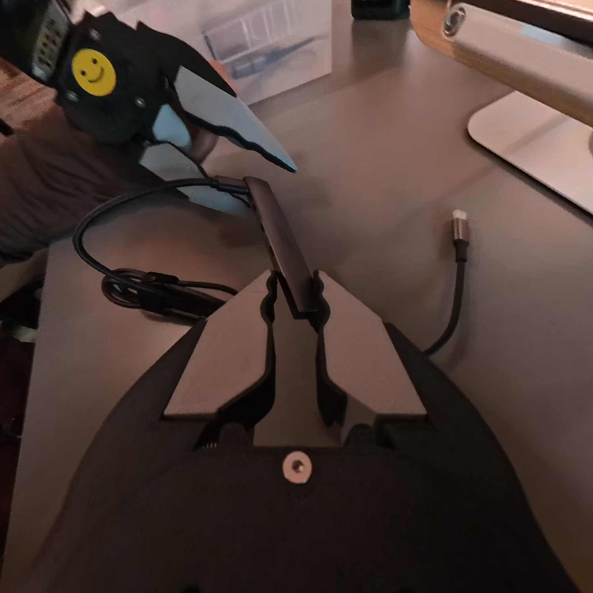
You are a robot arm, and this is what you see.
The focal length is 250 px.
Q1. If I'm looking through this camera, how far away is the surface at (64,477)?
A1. around 17.8 cm

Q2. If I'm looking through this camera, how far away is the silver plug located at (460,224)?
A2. around 18.3 cm

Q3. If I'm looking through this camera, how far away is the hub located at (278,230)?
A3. around 16.6 cm

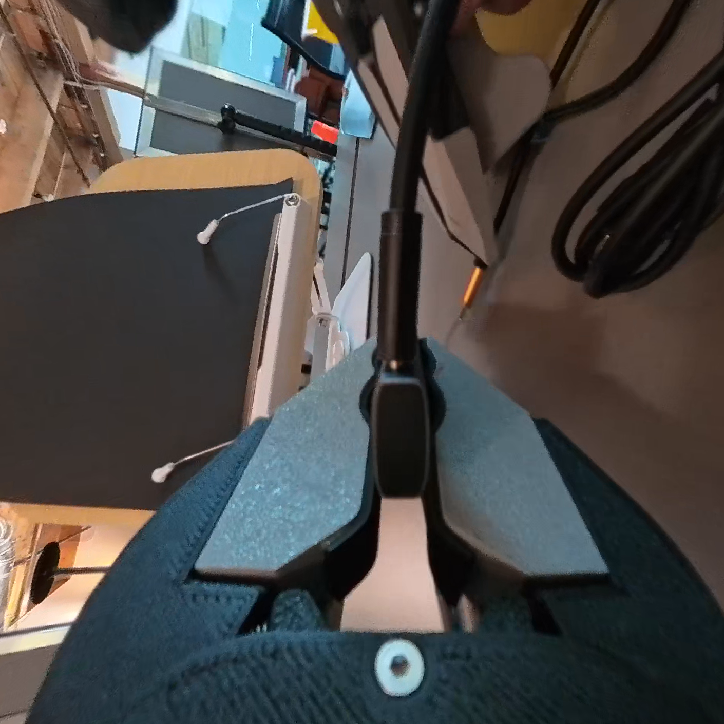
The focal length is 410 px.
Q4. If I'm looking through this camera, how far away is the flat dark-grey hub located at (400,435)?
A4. around 7.1 cm

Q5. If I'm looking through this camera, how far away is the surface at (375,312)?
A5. around 40.1 cm

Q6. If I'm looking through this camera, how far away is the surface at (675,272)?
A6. around 11.3 cm

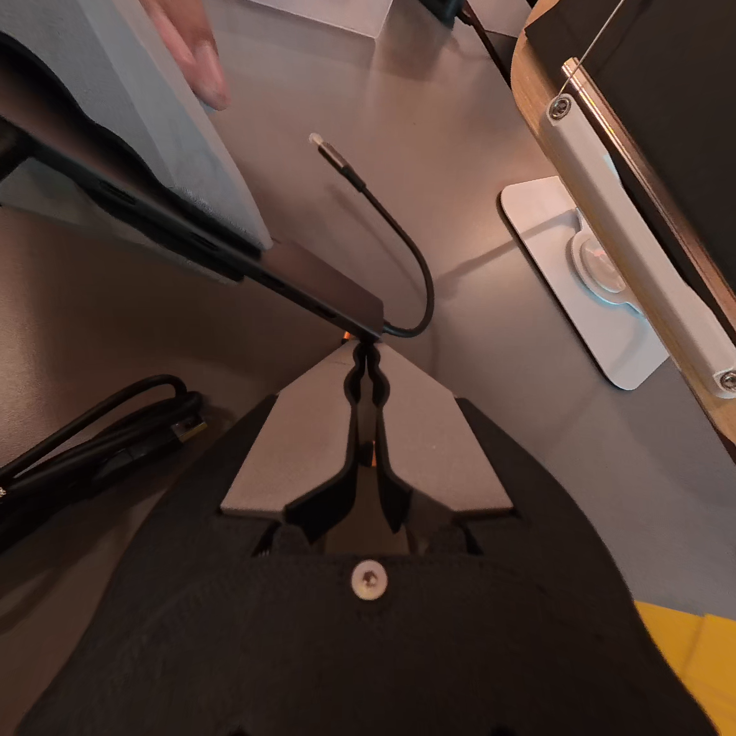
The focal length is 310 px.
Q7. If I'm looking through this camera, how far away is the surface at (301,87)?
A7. around 24.7 cm

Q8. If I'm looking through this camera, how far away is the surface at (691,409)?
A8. around 31.3 cm

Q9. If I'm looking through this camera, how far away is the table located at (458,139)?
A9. around 30.4 cm

